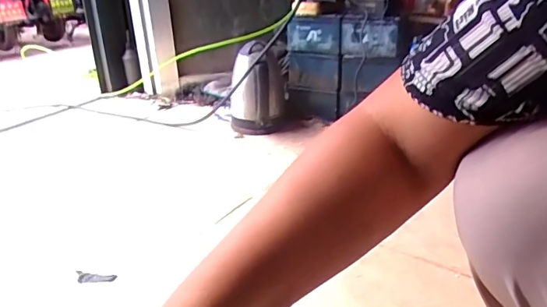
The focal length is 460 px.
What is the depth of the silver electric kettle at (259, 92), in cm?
127.0
